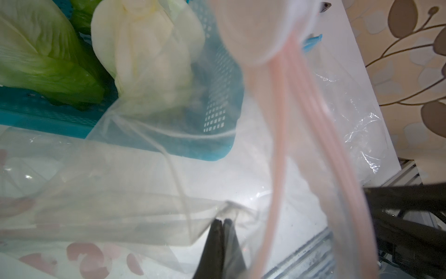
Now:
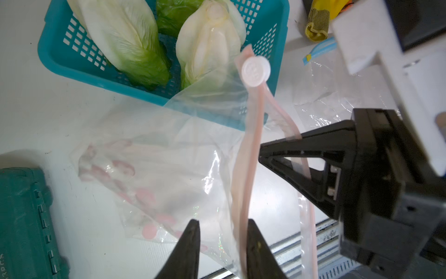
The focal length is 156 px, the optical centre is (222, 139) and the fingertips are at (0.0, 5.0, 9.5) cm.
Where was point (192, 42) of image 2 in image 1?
[112, 44]
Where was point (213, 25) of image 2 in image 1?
[134, 19]
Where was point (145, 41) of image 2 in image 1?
[45, 44]
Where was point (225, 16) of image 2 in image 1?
[153, 6]
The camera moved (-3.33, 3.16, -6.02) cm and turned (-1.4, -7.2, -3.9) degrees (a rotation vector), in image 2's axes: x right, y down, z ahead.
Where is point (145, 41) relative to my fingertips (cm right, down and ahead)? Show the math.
Match in image 1: (45, 44)
Lens distortion: small
Without the rotation = (45, 44) rotated by (1.4, 7.2, 3.9) degrees = (88, 40)
Parallax in x = 88 - 145 = -57 px
Pixels from centre = 88 - 222 = -134 px
Depth = (focal length · move right - pixels from centre · move ahead) / parallax = (156 · (-3.33) - (-134) · (-6.02)) / (-57) = (-519.48 - 806.68) / (-57) = -1326.16 / (-57) = 23.3 cm
Right of the camera ≈ -11.5 cm
Down from the camera ≈ -13.7 cm
Offset = (right, down, depth) - fingertips = (-11.5, -13.7, 23.3) - (0.0, 5.0, 9.5) = (-11.5, -18.7, 13.8) cm
Would closing now pinch that exact spot? no
